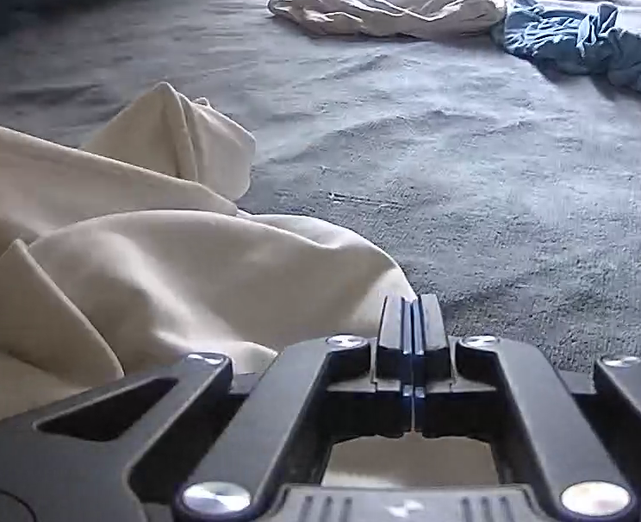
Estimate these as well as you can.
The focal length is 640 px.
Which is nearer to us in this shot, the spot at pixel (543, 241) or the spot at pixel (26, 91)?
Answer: The spot at pixel (543, 241), by the look of it.
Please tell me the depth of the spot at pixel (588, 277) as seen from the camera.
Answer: Roughly 0.330m from the viewpoint.
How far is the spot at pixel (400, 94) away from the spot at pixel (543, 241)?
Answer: Around 0.298m, point to point.
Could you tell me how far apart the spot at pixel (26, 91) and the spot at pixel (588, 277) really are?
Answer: It's about 0.672m.
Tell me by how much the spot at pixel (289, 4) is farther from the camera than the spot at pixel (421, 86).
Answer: 0.316m farther.
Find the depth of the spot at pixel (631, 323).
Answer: Depth: 0.295m.
